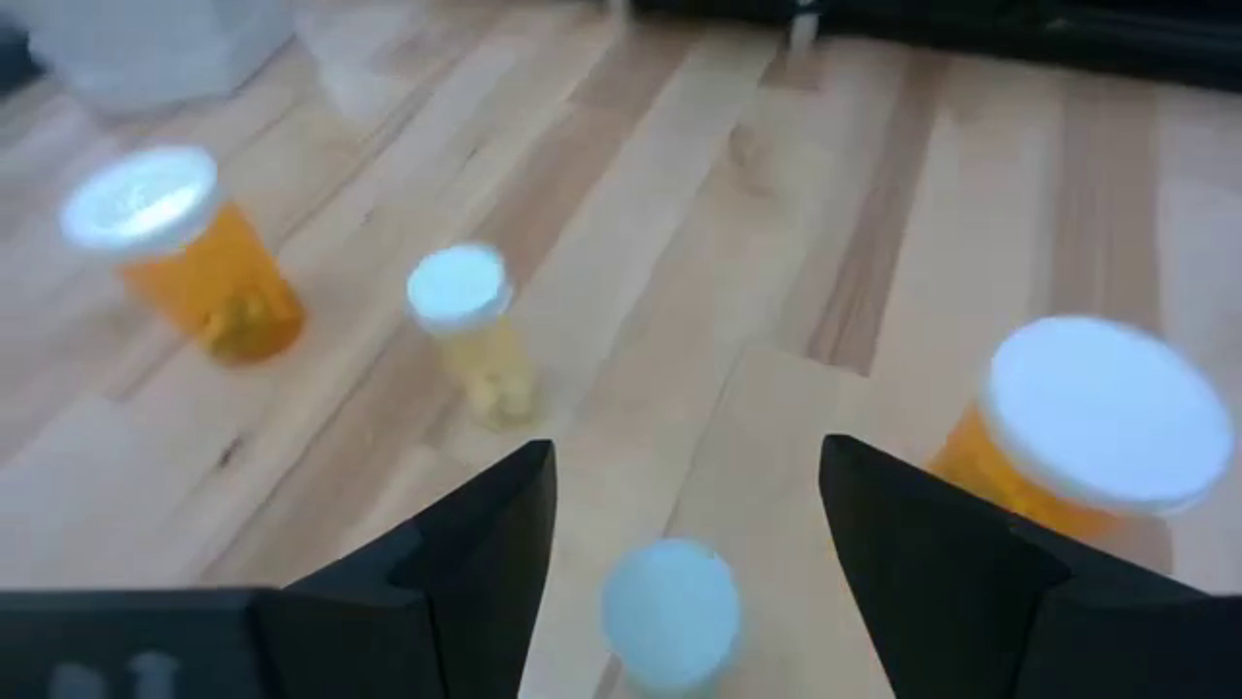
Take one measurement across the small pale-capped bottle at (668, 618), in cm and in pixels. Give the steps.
True size: about 2.6 cm
Opposite edges: (604, 618), (742, 618)
Apparent size = 742 - 604 = 138 px
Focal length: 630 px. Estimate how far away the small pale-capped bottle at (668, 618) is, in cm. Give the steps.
Distance = focal length * true size / apparent size = 630 * 2.6 / 138 = 11.9 cm
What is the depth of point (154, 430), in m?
0.224
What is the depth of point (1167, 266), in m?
0.235
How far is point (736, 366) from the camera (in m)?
0.222
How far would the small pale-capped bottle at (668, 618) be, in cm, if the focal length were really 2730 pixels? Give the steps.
Distance = focal length * true size / apparent size = 2730 * 2.6 / 138 = 51.4 cm
